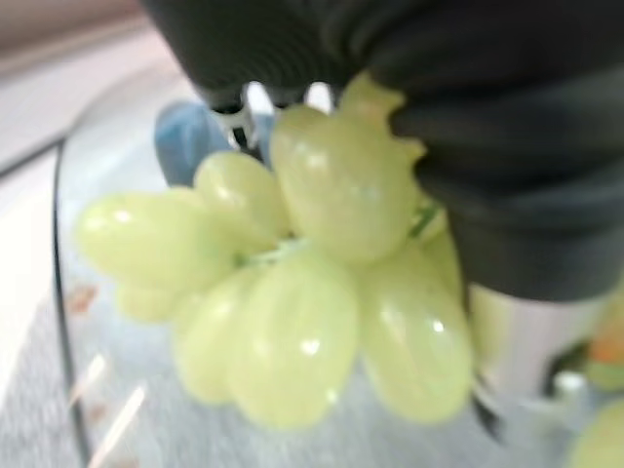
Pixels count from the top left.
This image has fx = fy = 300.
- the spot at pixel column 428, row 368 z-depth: 3 in
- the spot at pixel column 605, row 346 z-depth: 3 in
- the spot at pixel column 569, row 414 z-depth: 3 in
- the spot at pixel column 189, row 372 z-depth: 3 in
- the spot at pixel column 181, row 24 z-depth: 3 in
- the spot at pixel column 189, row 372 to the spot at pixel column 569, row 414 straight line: 4 in
